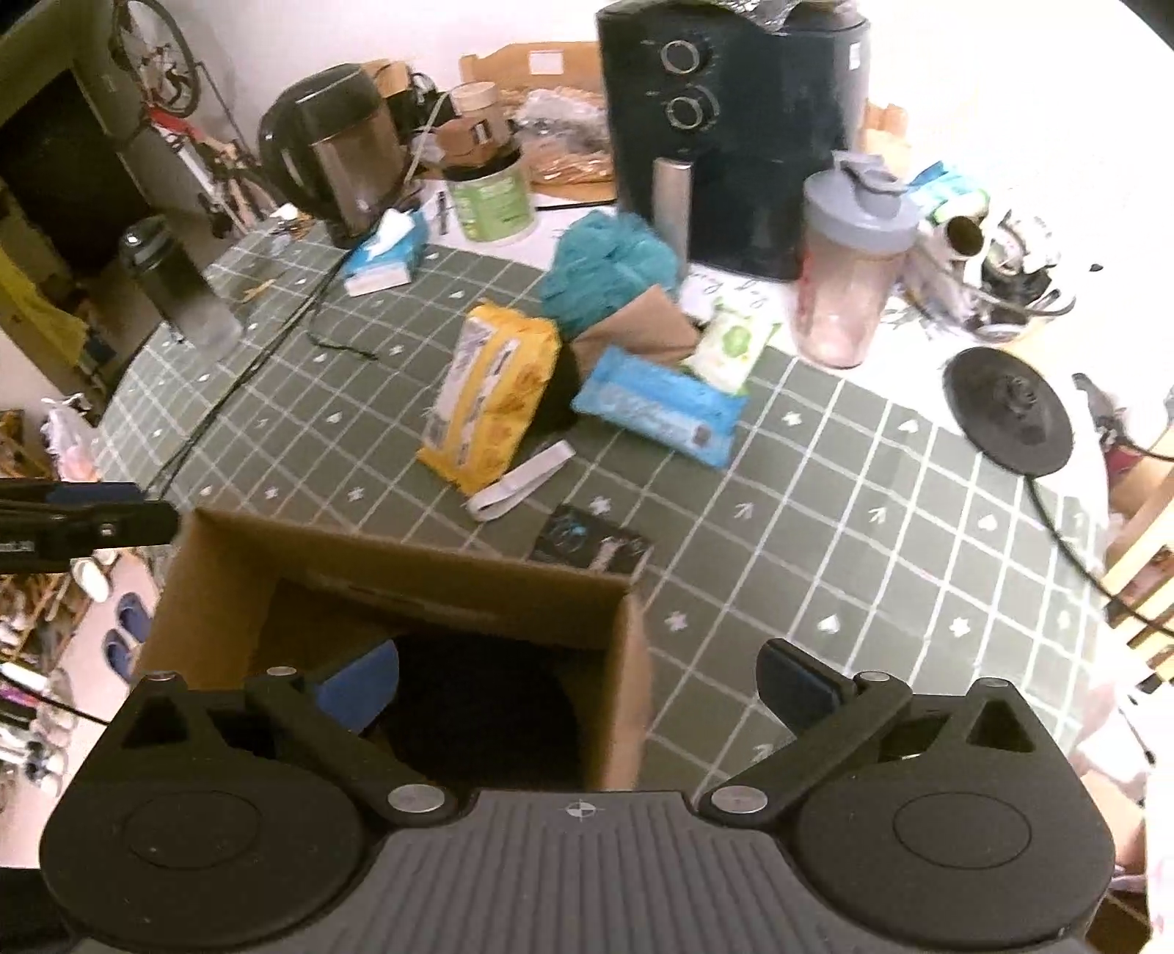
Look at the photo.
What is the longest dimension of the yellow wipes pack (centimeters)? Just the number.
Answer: 13.8
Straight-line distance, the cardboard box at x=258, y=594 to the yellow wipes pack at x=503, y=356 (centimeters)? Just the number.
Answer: 23.1
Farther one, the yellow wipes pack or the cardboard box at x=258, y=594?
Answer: yellow wipes pack
